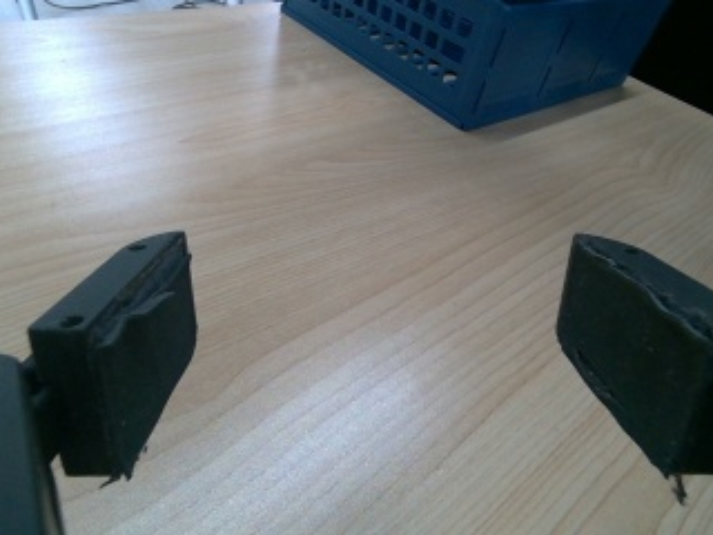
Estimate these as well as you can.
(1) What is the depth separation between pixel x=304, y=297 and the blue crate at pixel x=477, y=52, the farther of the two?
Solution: 0.109 m, approximately.
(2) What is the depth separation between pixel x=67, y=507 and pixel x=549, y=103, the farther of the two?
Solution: 0.273 m, approximately.
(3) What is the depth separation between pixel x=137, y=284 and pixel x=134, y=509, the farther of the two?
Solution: 0.070 m, approximately.
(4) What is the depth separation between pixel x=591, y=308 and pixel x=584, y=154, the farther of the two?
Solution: 0.279 m, approximately.
